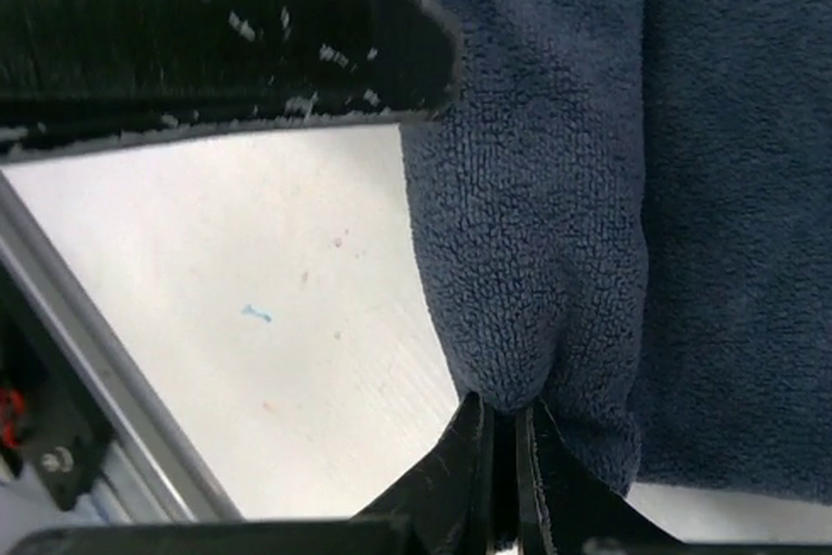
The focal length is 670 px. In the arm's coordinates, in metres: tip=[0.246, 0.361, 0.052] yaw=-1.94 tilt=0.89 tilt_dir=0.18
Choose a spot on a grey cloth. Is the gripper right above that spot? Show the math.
Grey cloth: at (727, 187)
Spot straight below the gripper: (584, 378)
Offset right in the image ≈ 0.037 m
Offset up in the image ≈ 0.050 m
Image right, in the arm's axes = (cos(yaw), sin(yaw)) = (cos(-1.94), sin(-1.94)) = (-0.361, -0.933)
Image up, in the arm's axes = (-sin(yaw), cos(yaw)) = (0.933, -0.361)
Move = offset right * image right + offset up * image up = 0.037 * (-0.361, -0.933) + 0.050 * (0.933, -0.361) = (0.033, -0.053) m
Goal = tip + move = (0.246, 0.361) + (0.033, -0.053) = (0.279, 0.308) m
Distance to move = sqrt(0.033^2 + (-0.053)^2) = 0.062 m
Lined up (within 0.02 m)? 0.062 >= 0.02, so no
